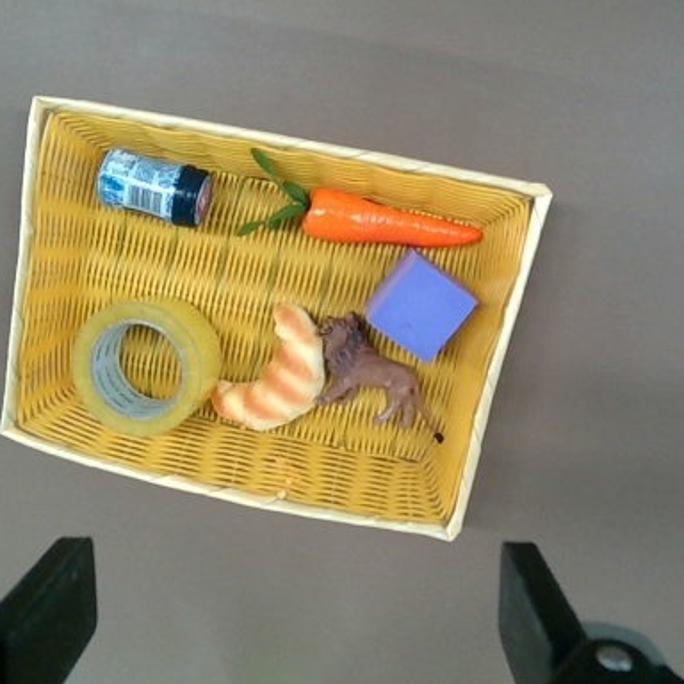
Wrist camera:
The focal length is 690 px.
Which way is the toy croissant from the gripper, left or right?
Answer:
Left
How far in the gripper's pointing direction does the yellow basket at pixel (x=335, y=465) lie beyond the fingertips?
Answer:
0.418 m
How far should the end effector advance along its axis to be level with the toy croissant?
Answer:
0.409 m
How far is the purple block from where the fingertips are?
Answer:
0.375 m
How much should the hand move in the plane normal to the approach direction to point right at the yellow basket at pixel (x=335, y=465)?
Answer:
Right: 0.003 m, down: 0.126 m
